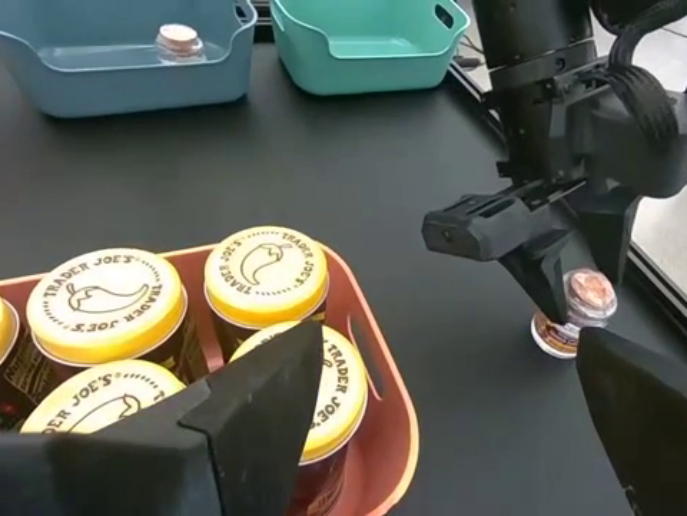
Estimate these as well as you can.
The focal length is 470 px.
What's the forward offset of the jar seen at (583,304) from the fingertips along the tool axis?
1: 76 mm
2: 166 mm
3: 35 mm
2: 166 mm
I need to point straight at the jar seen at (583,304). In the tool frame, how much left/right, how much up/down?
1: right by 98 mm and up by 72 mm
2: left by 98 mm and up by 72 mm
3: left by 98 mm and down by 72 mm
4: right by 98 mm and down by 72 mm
4: right by 98 mm and down by 72 mm
